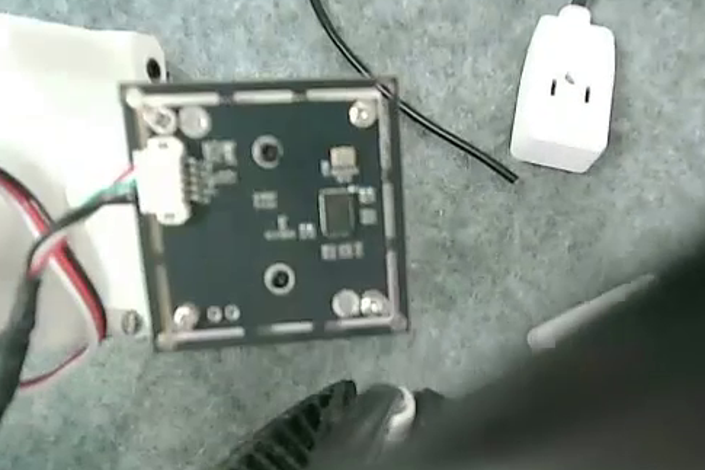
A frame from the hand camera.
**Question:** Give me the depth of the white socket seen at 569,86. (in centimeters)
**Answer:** roughly 22.8 centimeters

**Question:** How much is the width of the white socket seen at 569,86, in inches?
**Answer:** roughly 1.3 inches

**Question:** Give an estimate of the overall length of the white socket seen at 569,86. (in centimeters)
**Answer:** roughly 6.2 centimeters

